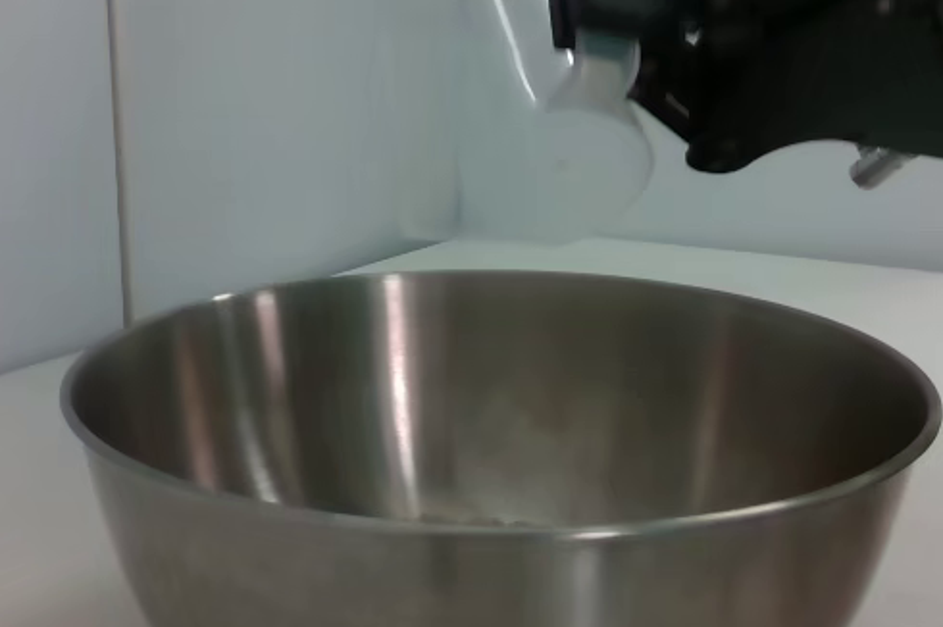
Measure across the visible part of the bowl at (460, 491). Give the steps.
Real size ≈ 16.6 cm
Edges: (97, 492), (901, 492)
Size in the image = 901 - 97 = 804 px
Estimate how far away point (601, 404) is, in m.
0.383
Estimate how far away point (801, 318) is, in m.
0.338
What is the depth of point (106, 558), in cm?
40.6
